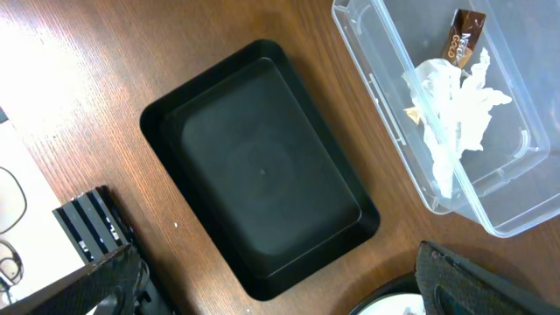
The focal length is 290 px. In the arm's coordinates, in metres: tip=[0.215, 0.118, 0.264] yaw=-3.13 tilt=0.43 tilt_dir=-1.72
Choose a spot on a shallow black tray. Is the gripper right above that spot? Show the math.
Shallow black tray: at (238, 135)
Where the gripper would land: (265, 177)
Gap right in the picture ≈ -0.035 m
Gap up in the picture ≈ 0.054 m
Picture right, in the arm's axes = (cos(yaw), sin(yaw)) = (cos(-3.13), sin(-3.13)) = (-1.000, -0.012)
Picture up, in the arm's axes = (-sin(yaw), cos(yaw)) = (0.012, -1.000)
Move = gap right × picture right + gap up × picture up = -0.035 × (-1.000, -0.012) + 0.054 × (0.012, -1.000) = (0.036, -0.054) m
Target = tip + move = (0.215, 0.118) + (0.036, -0.054) = (0.251, 0.064) m
Distance to move = √(0.036² + (-0.054)²) = 0.065 m
Lined up (within 0.02 m)? 0.065 ≥ 0.02, so no
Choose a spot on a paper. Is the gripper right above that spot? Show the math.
Paper: at (461, 103)
Where the gripper would land: (265, 177)
Gap right in the picture ≈ 0.233 m
Gap up in the picture ≈ 0.093 m
Picture right, in the arm's axes = (cos(yaw), sin(yaw)) = (cos(-3.13), sin(-3.13)) = (-1.000, -0.012)
Picture up, in the arm's axes = (-sin(yaw), cos(yaw)) = (0.012, -1.000)
Move = gap right × picture right + gap up × picture up = 0.233 × (-1.000, -0.012) + 0.093 × (0.012, -1.000) = (-0.232, -0.096) m
Target = tip + move = (0.215, 0.118) + (-0.232, -0.096) = (-0.017, 0.022) m
Distance to move = √((-0.232)² + (-0.096)²) = 0.251 m
Lined up (within 0.02 m)? 0.251 ≥ 0.02, so no
